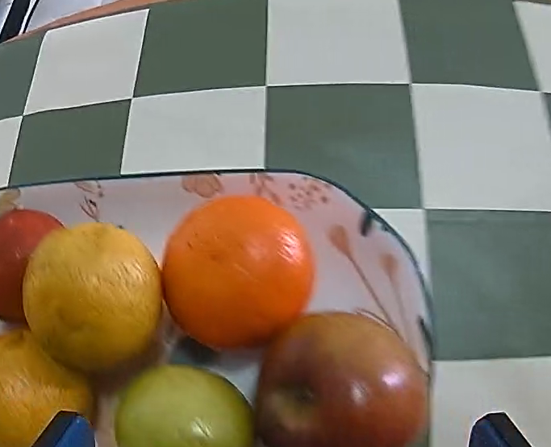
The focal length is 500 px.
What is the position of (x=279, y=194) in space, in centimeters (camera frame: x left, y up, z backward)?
(-0.2, 1.3, -22.8)

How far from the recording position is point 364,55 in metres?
0.275

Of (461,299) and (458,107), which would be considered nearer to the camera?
(461,299)

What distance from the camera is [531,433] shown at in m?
0.200

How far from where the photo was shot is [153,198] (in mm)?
237

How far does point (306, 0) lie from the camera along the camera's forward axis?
294 millimetres

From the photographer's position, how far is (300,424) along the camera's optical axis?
0.155 meters

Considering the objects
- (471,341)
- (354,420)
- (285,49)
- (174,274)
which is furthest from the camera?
(285,49)

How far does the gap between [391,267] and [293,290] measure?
4.8cm

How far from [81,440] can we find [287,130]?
0.195 metres

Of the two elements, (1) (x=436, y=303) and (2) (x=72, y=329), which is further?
(1) (x=436, y=303)

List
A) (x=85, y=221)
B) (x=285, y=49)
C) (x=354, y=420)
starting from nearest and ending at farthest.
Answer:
(x=354, y=420) → (x=85, y=221) → (x=285, y=49)

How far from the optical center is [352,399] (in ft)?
0.497

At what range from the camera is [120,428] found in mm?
171

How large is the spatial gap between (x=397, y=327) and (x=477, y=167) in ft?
0.329

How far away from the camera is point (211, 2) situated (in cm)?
30.2

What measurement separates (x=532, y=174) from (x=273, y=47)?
16.3cm

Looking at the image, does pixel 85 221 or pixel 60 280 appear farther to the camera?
pixel 85 221

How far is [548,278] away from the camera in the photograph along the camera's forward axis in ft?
0.731

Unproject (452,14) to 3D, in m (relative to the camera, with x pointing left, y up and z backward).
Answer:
(-0.109, 0.134, -0.280)

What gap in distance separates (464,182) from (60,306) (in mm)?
198

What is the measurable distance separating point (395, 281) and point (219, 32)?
0.188 meters

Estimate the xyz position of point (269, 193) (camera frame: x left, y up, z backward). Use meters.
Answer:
(0.003, 0.014, -0.229)
